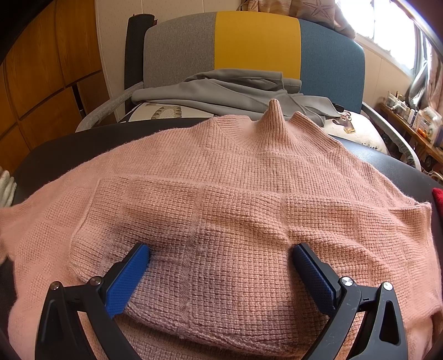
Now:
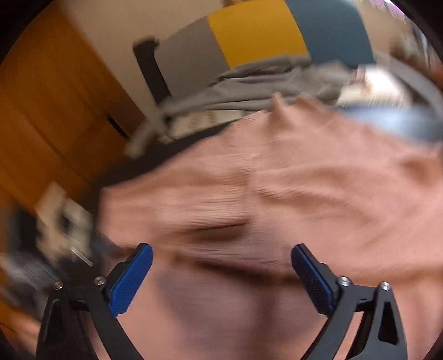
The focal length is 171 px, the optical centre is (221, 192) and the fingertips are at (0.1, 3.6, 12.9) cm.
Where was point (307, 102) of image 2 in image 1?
[307, 121]
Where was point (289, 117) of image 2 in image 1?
[286, 131]
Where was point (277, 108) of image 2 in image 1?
[274, 117]
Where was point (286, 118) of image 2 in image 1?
[283, 130]
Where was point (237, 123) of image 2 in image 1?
[215, 120]
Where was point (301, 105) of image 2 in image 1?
[300, 122]
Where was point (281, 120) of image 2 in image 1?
[277, 131]
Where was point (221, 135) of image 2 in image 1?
[194, 127]
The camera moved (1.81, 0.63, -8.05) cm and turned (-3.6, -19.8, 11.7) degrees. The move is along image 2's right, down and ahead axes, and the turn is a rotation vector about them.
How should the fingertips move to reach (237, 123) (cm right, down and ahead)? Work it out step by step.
Same point in image 1: (215, 120)
Lens distortion: small
Corrected for the turn = (215, 120) rotated by (3.6, 19.8, -11.7) degrees = (259, 101)
Parallax in x = 259 - 237 = 22 px
Pixels from centre = 259 - 221 = 38 px
Depth = (focal length * move right - pixels from centre * move ahead) / parallax = (171 * 1.81 - 38 * (-8.05)) / 22 = (309.51 - (-305.9)) / 22 = 615.41 / 22 = 28.0 cm
Right of the camera: about 2.8 cm
Down from the camera: about -12.0 cm
From the fingertips = (right, down, depth) - fingertips = (2.8, -12.0, 28.0) - (0.1, 3.6, 12.9) = (2.7, -15.6, 15.1) cm
Is that point where the fingertips would close? no
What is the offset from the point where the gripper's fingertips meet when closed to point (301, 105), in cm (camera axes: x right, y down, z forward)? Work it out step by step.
Same point in image 1: (300, 122)
Lens distortion: too large to triangulate
Estimated depth: about 24.2 cm
Right of the camera: about 13.8 cm
Down from the camera: about -15.0 cm
From the fingertips = (right, down, depth) - fingertips = (13.8, -15.0, 24.2) - (0.1, 3.6, 12.9) = (13.7, -18.6, 11.3) cm
Is that point where the fingertips would close? no
